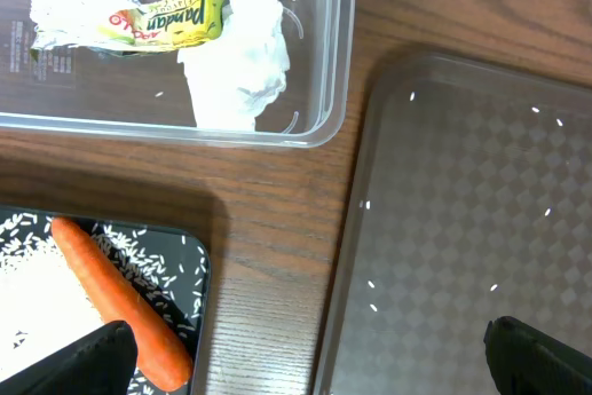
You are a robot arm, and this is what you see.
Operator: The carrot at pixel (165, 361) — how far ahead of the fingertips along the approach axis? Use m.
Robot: Around 0.105 m to go.
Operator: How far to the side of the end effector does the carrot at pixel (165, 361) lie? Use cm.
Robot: Maybe 9.7 cm to the left.
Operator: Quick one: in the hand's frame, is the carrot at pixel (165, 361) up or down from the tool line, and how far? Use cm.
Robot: Go 12.8 cm down.
